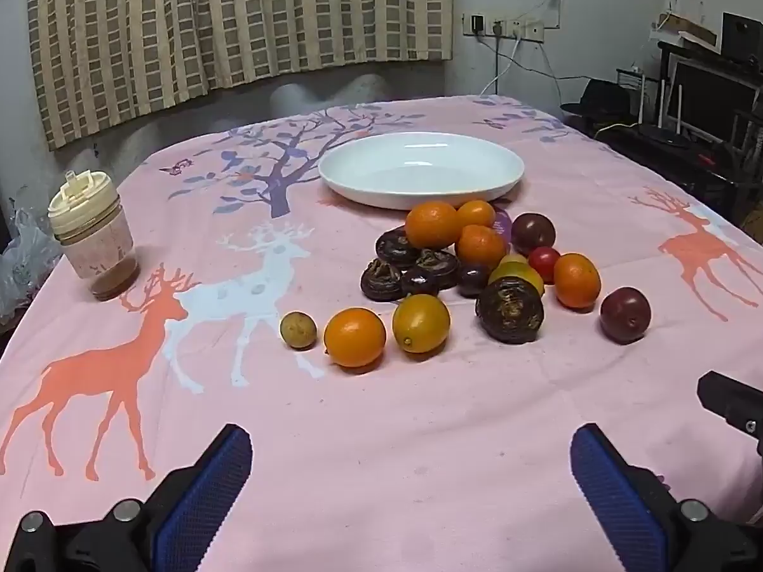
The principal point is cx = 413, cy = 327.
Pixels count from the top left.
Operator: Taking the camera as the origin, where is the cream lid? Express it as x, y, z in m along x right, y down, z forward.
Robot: (-0.309, -0.118, 0.262)
